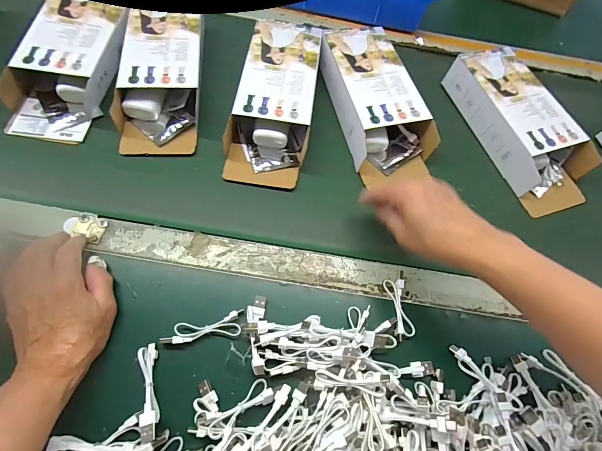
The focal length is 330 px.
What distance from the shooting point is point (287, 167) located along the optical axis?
43.4 cm

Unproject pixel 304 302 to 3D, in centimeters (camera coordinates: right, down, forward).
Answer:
(0.4, 8.3, 35.6)

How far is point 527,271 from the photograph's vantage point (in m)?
0.24

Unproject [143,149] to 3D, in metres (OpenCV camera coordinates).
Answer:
(-0.203, -0.098, 0.423)

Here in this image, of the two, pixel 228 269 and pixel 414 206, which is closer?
pixel 414 206

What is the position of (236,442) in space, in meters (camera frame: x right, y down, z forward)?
(-0.055, 0.184, 0.280)

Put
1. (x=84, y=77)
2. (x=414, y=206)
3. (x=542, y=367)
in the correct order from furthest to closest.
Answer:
(x=84, y=77)
(x=542, y=367)
(x=414, y=206)

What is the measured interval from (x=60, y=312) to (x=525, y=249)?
392 mm

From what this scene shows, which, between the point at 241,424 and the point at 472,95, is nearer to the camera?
the point at 241,424

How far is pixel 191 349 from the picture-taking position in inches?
12.85

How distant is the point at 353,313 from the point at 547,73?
562 mm

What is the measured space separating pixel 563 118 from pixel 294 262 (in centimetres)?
41.7

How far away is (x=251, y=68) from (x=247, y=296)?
0.30 metres

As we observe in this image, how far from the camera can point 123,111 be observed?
429 millimetres

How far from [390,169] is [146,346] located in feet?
1.17

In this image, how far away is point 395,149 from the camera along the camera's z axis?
18.59 inches

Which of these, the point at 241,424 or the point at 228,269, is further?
the point at 228,269

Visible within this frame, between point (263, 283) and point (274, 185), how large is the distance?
0.434 feet

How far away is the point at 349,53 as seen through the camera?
0.47 meters

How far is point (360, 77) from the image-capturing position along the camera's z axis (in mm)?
452

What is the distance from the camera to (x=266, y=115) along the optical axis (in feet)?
1.33

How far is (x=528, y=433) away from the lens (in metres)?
0.30

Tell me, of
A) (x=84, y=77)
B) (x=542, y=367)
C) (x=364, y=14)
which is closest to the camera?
(x=542, y=367)
